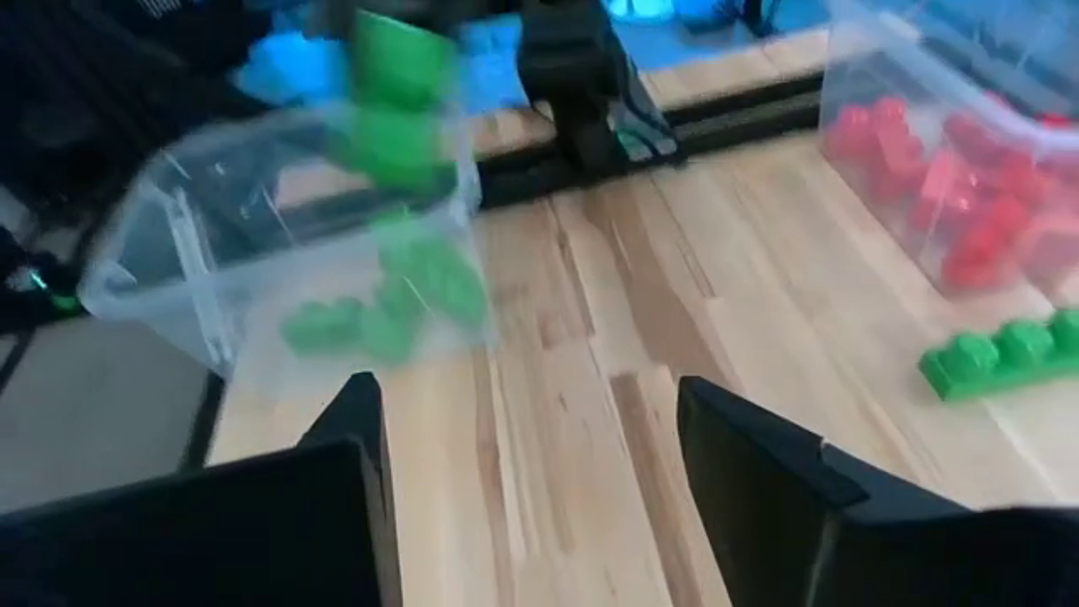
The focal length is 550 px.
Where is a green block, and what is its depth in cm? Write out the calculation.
Location: (995, 363)
Edge pixels: (997, 332), (1010, 390)
Span in pixels = √((1010 - 997)² + (390 - 332)²) = 59 px
Real span ≈ 3.9 cm
Distance from the camera = focal length × real span / span in pixels = 550 × 3.9 / 59 = 36.4 cm
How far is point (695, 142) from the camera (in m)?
0.54
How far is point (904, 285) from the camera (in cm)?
40.9
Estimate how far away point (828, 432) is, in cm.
34.9
